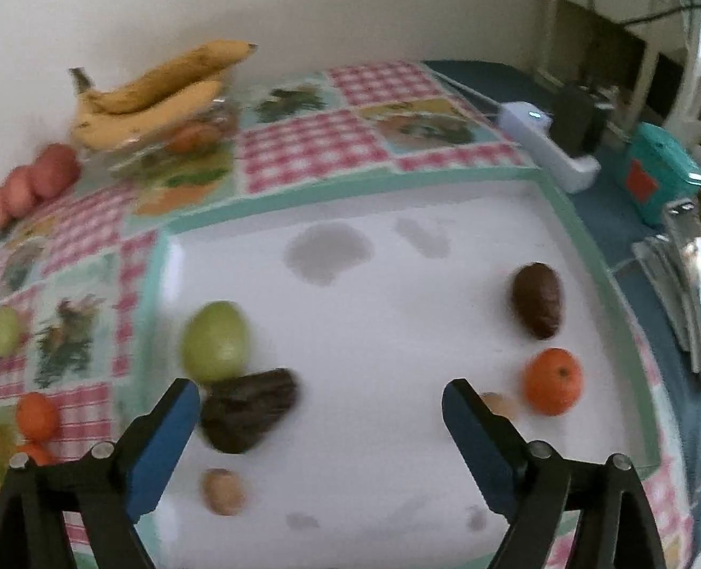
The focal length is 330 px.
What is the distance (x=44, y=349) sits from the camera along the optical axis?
7.57 inches

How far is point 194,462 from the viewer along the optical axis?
0.499 ft

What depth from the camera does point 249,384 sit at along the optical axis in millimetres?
149

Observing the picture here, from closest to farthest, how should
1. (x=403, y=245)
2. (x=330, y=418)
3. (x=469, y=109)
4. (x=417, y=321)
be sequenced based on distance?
(x=330, y=418)
(x=417, y=321)
(x=403, y=245)
(x=469, y=109)

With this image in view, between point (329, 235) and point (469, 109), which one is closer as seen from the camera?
point (329, 235)

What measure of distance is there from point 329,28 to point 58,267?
0.448 metres

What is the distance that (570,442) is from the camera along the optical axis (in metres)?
0.147

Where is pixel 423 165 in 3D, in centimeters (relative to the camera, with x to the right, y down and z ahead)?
(6.2, -9.9, 25.7)

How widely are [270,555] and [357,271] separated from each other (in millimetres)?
181

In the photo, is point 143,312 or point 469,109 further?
point 469,109

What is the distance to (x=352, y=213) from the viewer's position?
0.234 meters

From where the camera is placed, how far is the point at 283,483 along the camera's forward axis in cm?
14.8

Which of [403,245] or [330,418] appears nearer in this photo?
[330,418]

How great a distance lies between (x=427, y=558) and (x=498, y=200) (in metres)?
0.251

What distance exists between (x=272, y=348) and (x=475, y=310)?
127mm

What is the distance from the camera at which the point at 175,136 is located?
27.5 cm

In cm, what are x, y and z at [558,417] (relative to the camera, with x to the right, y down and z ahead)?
(12.7, 7.8, 15.6)

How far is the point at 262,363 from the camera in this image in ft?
0.599

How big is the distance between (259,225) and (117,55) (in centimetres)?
36.9

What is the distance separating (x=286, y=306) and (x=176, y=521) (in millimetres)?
153

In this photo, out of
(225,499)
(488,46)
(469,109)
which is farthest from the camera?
(488,46)

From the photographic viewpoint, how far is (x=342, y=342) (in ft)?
0.618

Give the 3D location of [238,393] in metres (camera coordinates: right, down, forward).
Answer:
(-0.052, 0.052, 0.143)
